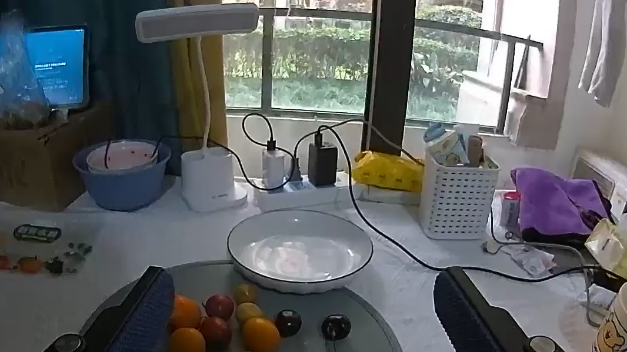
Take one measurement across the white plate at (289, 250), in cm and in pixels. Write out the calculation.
Physical span: about 17.5 cm
Edges: (229, 251), (372, 251)
Apparent span = 372 - 229 = 143 px
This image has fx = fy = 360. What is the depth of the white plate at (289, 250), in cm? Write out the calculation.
Distance from the camera = focal length * physical span / apparent span = 360 * 17.5 / 143 = 44.1 cm
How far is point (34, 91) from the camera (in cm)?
48.7
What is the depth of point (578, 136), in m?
1.787
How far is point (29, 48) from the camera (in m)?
0.533
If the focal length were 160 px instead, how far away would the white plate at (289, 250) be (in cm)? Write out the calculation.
Distance from the camera = focal length * physical span / apparent span = 160 * 17.5 / 143 = 19.6 cm
